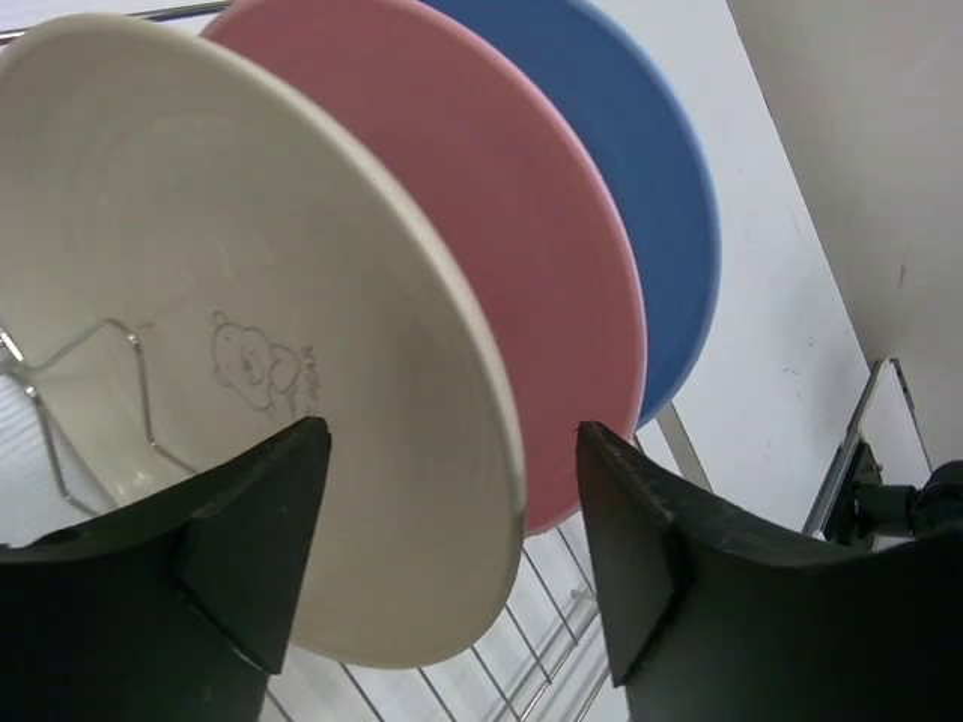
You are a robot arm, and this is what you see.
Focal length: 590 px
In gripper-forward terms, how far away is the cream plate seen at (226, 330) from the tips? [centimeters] Roughly 3.3 cm.
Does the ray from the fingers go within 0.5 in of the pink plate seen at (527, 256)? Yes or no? No.
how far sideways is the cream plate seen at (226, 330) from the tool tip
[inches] My estimate is 2.6 in left.
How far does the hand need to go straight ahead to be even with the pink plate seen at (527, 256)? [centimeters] Roughly 5.0 cm ahead of the tips.
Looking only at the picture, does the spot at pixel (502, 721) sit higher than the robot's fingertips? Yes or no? No.
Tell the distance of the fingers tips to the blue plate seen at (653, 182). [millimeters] My estimate: 112 mm.
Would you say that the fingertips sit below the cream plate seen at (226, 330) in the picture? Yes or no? Yes.
